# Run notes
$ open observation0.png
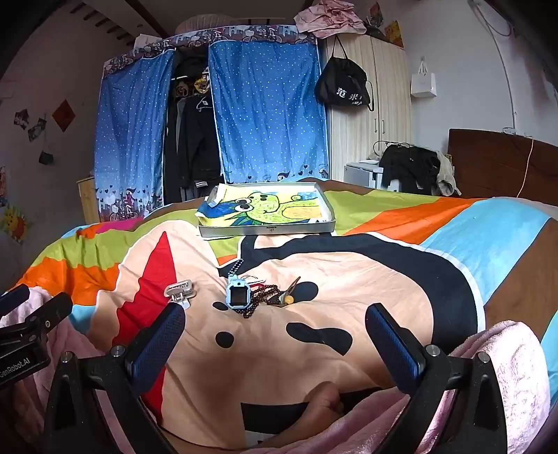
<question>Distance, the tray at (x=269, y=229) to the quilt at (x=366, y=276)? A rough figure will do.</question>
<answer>Approximately 25 centimetres</answer>
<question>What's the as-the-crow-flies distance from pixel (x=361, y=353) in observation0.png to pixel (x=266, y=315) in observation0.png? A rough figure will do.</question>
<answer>Approximately 16 centimetres</answer>
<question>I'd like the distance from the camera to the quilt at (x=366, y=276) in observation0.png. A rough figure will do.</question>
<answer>Approximately 38 centimetres</answer>
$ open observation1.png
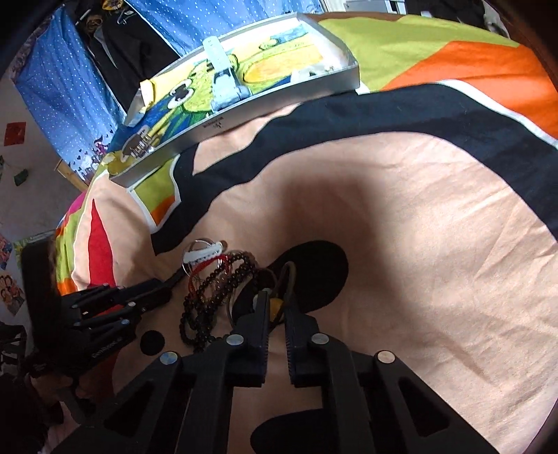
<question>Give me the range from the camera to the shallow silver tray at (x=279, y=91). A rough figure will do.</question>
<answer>Approximately 17 centimetres</answer>
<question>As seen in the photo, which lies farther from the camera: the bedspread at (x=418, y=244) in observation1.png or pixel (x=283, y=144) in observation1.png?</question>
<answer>Pixel (x=283, y=144) in observation1.png</answer>
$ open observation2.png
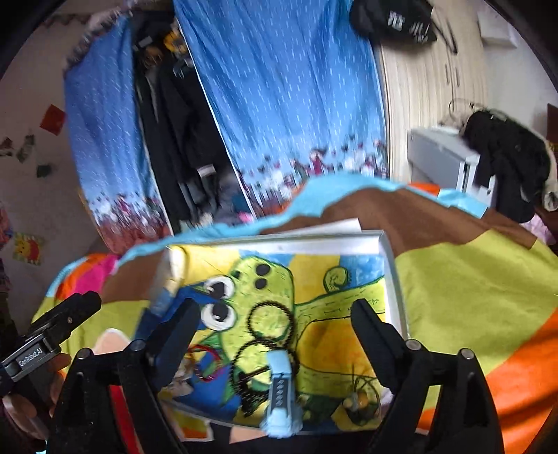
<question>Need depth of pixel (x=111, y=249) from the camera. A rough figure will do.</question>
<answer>Approximately 110 centimetres</answer>
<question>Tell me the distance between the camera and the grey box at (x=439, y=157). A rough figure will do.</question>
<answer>Approximately 51 centimetres</answer>
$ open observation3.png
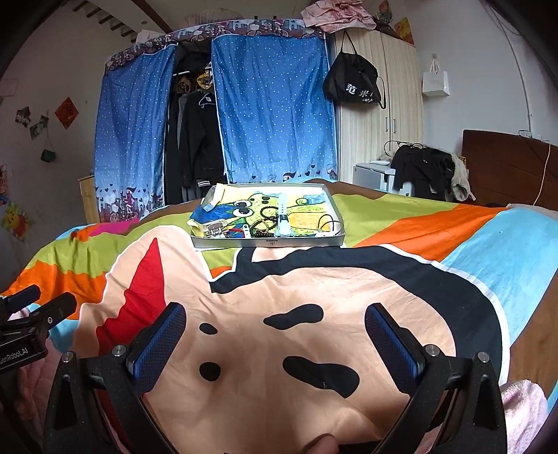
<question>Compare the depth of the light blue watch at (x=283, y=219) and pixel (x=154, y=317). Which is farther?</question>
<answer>The light blue watch at (x=283, y=219)</answer>
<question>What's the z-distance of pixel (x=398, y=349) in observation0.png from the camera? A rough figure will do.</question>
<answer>Approximately 7 centimetres</answer>
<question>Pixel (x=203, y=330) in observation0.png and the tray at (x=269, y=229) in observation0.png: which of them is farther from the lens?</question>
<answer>The tray at (x=269, y=229) in observation0.png</answer>
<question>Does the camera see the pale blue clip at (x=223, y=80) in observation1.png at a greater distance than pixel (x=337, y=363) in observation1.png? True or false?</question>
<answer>True</answer>
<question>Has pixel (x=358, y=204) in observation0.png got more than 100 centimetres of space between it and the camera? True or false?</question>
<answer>False</answer>
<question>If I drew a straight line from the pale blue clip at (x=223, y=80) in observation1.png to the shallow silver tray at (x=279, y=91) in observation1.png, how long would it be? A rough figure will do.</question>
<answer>Approximately 6 centimetres</answer>
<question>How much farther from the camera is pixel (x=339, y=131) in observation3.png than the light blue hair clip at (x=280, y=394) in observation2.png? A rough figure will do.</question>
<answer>97 centimetres</answer>
